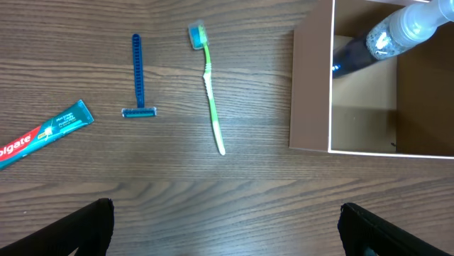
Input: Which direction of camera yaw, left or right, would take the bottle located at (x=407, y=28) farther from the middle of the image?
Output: left
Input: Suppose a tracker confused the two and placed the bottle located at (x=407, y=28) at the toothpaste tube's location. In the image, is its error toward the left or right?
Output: left
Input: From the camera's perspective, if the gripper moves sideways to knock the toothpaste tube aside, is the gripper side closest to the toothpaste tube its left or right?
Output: left
